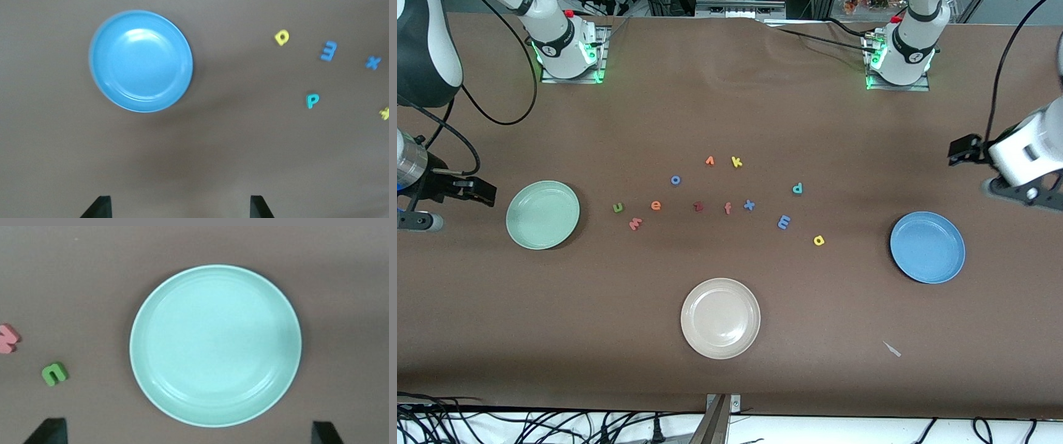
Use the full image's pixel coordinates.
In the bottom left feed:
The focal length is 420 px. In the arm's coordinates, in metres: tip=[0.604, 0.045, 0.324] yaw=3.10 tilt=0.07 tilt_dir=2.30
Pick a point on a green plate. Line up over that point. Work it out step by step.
Green plate: pixel (216, 346)
Spot straight below the gripper: (194, 284)
Error right in the picture ≈ 0.025 m
Error up in the picture ≈ -0.077 m
Picture right, in the arm's axes = (cos(yaw), sin(yaw)) = (cos(3.10), sin(3.10)) = (-0.999, 0.042)
Picture up, in the arm's axes = (-sin(yaw), cos(yaw)) = (-0.042, -0.999)
Move = error right × picture right + error up × picture up = 0.025 × (-0.999, 0.042) + (-0.077) × (-0.042, -0.999) = (-0.022, 0.078) m
New position = tip + move = (0.604, 0.045) + (-0.022, 0.078) = (0.582, 0.123) m
Length of the move = √((-0.022)² + 0.078²) = 0.081 m
Lined up already (within 0.02 m)? 0.081 ≥ 0.02, so no
